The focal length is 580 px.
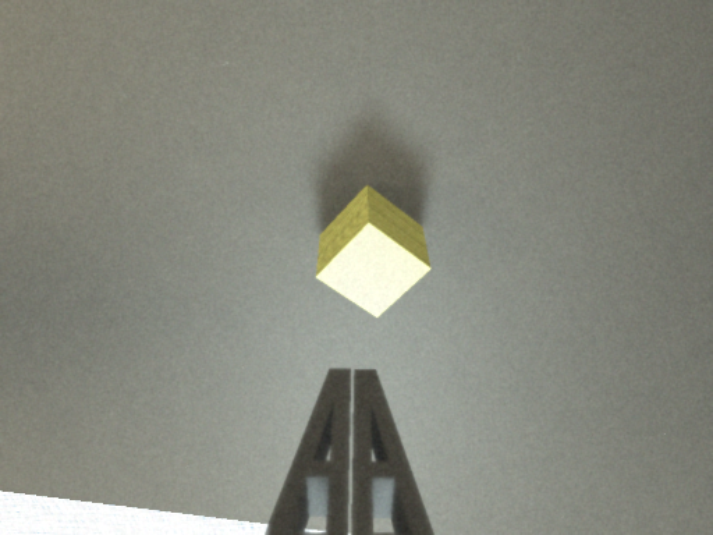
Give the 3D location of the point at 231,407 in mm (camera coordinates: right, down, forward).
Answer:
(-51, 58, 239)

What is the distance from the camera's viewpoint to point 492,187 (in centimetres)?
18.3

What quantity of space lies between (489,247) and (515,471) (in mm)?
124

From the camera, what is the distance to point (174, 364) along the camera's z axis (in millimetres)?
225

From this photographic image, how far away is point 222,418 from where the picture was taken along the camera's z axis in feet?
0.796

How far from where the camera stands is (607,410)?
0.241m

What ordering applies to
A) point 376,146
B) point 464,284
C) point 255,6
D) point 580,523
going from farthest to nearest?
point 580,523
point 464,284
point 376,146
point 255,6

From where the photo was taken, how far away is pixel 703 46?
0.159 meters

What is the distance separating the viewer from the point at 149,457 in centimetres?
25.7

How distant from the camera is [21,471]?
0.860 ft

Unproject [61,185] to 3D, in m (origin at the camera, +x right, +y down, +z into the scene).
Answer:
(-0.092, -0.025, 0.182)

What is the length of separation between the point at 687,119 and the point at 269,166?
0.124 metres

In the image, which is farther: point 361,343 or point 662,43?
point 361,343

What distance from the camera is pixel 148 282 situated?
0.203 m

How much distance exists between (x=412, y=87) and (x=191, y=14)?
0.205ft

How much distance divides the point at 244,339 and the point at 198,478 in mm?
89

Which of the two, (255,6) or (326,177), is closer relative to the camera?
(255,6)
